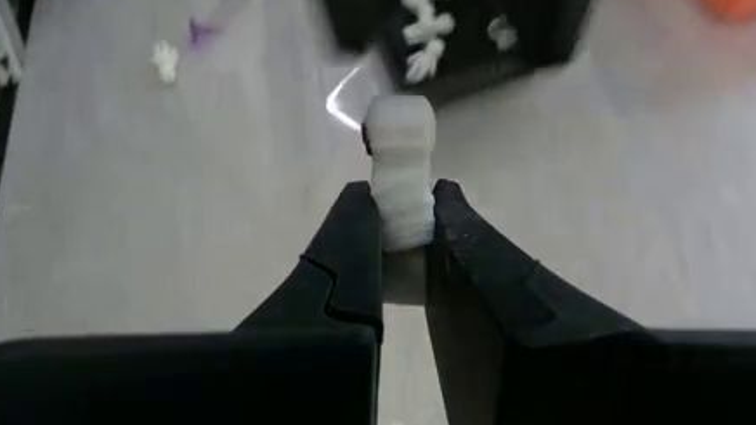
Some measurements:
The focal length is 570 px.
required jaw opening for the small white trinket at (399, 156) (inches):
0.4
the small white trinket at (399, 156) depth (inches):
3.7
